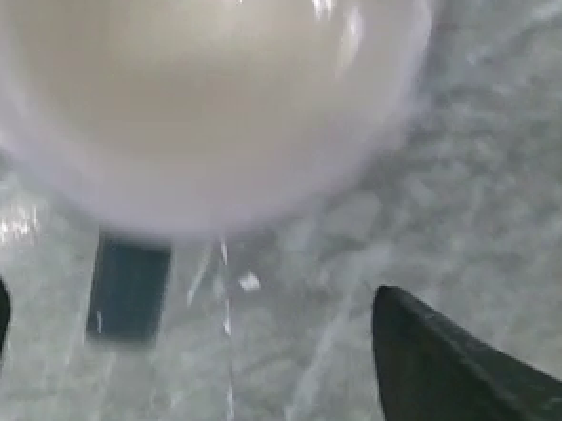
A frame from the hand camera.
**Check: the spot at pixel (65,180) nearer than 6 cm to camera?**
No.

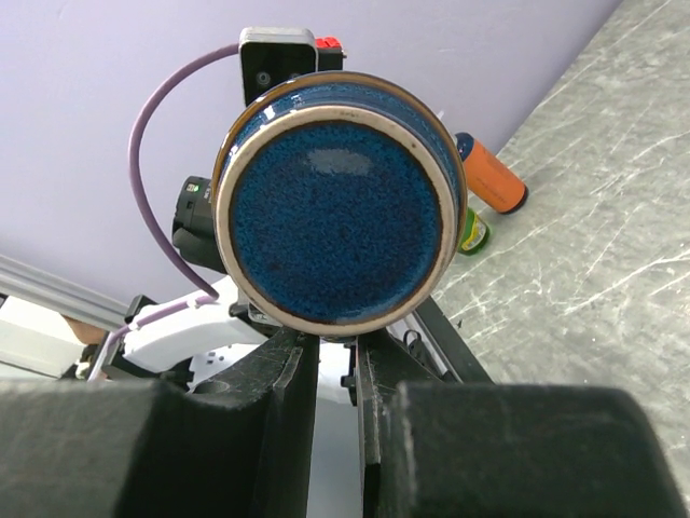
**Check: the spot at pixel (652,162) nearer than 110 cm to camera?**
Yes.

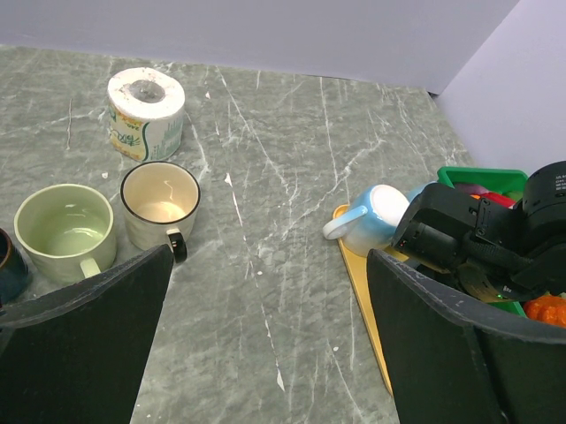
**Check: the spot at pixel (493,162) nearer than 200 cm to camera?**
Yes.

